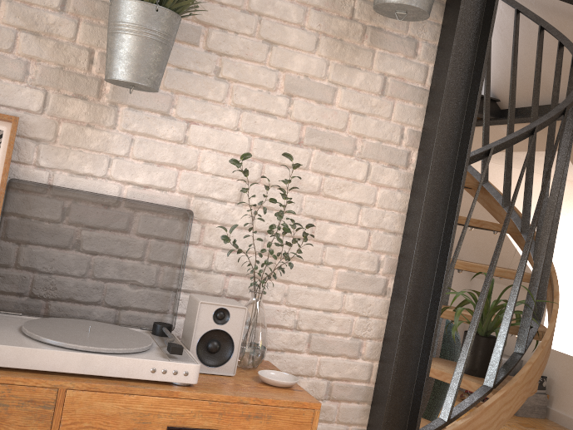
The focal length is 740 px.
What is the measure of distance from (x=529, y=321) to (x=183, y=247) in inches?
63.8

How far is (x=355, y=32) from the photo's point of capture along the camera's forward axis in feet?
7.62

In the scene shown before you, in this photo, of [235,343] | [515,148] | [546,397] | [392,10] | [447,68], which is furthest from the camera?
[546,397]

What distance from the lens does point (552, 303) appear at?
3383 millimetres

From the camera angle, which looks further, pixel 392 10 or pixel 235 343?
pixel 392 10

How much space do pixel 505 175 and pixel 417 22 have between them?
6.30 feet

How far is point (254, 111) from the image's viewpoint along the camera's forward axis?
2.23 meters

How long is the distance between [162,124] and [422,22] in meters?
0.92

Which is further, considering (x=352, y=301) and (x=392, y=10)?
(x=352, y=301)

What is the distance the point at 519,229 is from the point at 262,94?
2.17 metres

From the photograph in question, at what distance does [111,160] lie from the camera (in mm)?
2099

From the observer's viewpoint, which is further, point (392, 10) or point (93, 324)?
point (392, 10)

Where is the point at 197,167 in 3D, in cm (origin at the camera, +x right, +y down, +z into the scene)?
(-26, -14, 218)

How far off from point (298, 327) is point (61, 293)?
73 cm

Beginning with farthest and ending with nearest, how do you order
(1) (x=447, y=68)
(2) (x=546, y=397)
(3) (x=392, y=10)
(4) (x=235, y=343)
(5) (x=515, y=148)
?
(2) (x=546, y=397) > (5) (x=515, y=148) > (1) (x=447, y=68) > (3) (x=392, y=10) > (4) (x=235, y=343)

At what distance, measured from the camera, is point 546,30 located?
3997 mm

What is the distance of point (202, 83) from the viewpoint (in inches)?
85.5

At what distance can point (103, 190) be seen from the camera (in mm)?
2096

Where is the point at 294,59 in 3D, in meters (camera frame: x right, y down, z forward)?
(0.03, -0.48, 2.26)

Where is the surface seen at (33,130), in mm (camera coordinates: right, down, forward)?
(-689, -229, 2024)

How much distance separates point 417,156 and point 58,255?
1168 millimetres

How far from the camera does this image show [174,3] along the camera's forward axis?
187 cm

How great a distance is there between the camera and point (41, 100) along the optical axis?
2024mm
